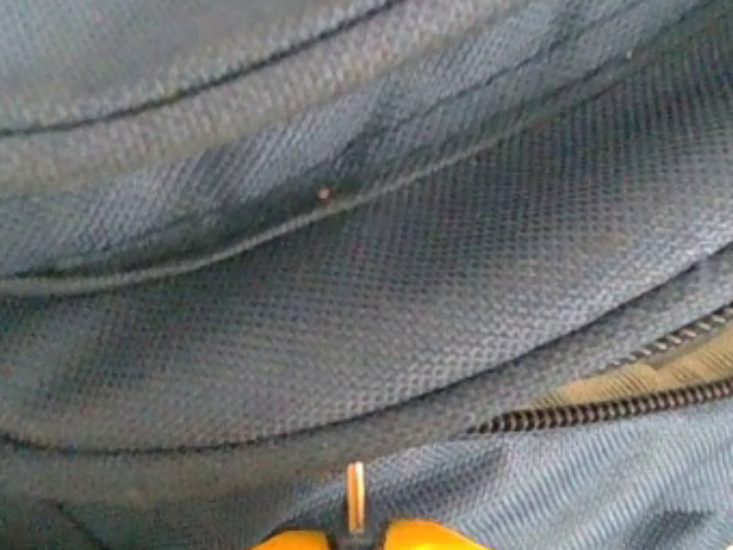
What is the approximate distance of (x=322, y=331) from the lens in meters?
0.086

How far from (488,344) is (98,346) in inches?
1.59

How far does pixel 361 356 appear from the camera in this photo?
85 mm

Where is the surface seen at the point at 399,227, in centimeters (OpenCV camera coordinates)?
(0.3, -0.5, 8.8)

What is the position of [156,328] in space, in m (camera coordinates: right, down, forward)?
(-0.022, 0.006, 0.088)

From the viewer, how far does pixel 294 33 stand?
0.242ft

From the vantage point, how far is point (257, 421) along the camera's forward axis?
0.085 meters

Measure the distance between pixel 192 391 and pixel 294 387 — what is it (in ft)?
0.034

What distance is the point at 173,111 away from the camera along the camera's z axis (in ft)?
0.242

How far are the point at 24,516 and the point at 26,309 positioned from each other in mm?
32

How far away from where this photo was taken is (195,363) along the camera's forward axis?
0.086 metres

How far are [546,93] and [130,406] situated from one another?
0.055m

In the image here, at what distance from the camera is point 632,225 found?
0.272ft

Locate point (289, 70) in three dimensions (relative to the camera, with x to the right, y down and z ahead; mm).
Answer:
(-7, -18, 74)

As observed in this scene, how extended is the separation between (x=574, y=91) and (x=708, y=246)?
22 millimetres

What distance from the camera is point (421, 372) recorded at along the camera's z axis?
0.276 feet

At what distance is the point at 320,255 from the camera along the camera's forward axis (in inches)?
3.48

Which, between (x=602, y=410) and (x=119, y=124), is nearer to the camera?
(x=119, y=124)
